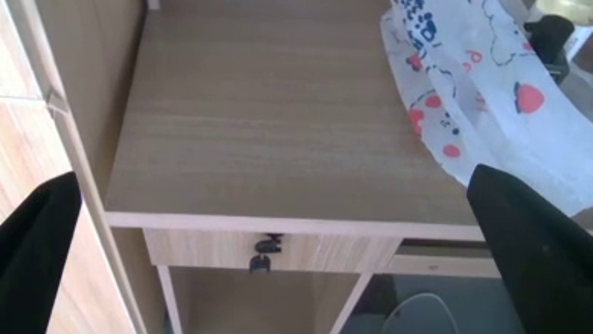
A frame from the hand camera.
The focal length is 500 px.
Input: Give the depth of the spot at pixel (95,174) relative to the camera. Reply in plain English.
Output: 54 cm, roughly.
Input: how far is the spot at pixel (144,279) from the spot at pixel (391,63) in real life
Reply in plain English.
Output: Best guess: 52 cm.
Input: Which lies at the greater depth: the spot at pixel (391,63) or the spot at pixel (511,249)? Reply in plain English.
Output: The spot at pixel (391,63), by depth.
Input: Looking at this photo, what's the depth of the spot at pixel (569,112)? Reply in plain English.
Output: 48 cm, roughly.
